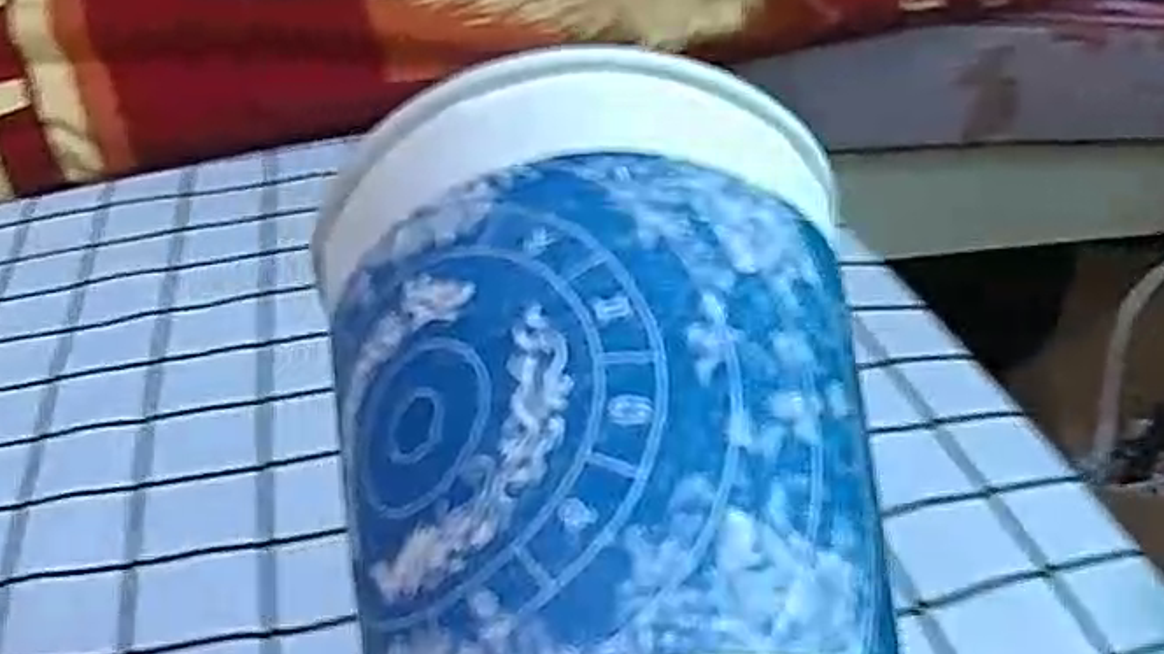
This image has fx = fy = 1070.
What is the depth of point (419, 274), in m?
0.106
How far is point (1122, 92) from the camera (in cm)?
78.5
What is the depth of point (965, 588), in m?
0.309
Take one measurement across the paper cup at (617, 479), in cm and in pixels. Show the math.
True span ≈ 5.3 cm
Edge pixels: (346, 516), (869, 446)
Span in the image = √((869 − 346)² + (516 − 446)²) = 528 px
